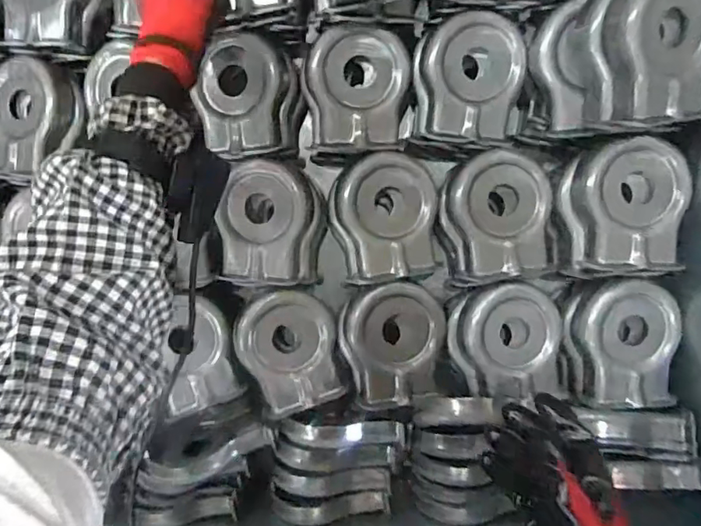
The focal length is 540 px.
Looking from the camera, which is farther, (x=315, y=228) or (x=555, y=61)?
(x=315, y=228)

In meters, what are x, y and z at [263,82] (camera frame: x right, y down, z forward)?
(-0.086, -0.177, 0.516)

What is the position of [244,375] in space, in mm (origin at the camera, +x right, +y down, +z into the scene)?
(-116, 119, 579)

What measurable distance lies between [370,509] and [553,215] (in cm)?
35.0

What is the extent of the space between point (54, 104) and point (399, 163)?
352 millimetres

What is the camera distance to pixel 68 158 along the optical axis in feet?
1.061

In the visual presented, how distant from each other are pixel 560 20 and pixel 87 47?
1.526 feet

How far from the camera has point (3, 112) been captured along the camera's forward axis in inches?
21.08

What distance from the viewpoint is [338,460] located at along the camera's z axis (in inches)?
21.34

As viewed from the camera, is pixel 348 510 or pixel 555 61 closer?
pixel 555 61

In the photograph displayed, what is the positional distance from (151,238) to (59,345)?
114 millimetres

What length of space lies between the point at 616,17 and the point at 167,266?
0.396 meters

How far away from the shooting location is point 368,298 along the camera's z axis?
1.764 ft

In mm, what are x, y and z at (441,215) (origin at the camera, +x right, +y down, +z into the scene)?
(90, -49, 554)

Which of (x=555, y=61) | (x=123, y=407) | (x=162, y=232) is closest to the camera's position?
(x=123, y=407)

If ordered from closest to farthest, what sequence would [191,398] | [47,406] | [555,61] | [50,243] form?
[47,406] → [50,243] → [555,61] → [191,398]

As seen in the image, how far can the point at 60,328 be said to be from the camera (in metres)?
0.260

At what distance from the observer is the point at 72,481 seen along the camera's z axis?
0.225m

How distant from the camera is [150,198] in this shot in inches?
13.92

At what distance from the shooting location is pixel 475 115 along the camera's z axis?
1.697 feet

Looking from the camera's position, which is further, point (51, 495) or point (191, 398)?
point (191, 398)

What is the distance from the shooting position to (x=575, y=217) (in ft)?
1.741

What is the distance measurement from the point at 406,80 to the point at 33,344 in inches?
15.98
